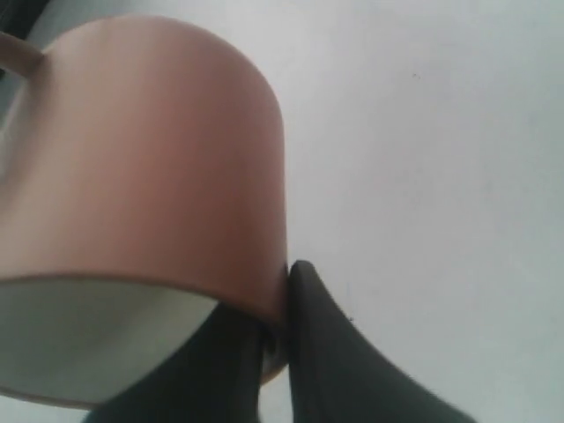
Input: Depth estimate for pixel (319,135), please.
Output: 31 centimeters
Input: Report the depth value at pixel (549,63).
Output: 33 centimeters
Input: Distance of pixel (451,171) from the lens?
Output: 32 centimeters
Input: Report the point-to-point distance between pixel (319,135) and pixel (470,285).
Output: 15 centimeters
